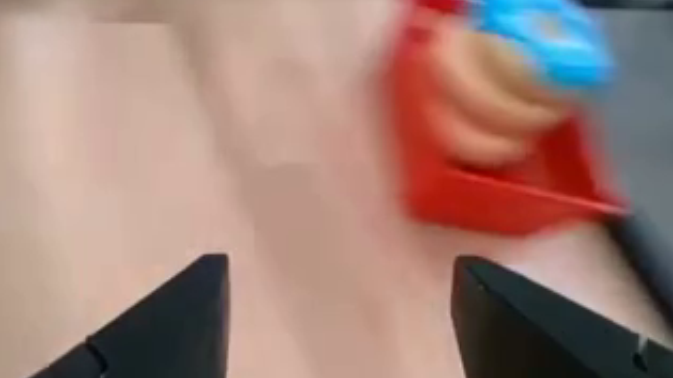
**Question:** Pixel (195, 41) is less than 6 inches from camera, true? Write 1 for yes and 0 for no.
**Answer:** 0

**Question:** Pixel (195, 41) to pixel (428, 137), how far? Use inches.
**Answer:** 5.6 inches

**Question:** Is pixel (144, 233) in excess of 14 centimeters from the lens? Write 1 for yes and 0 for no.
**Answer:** 1

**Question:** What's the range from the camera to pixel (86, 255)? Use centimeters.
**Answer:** 29.1 centimeters

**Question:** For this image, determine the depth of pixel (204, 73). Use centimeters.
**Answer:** 38.2 centimeters

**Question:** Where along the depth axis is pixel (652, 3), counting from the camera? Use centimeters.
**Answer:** 279.5 centimeters

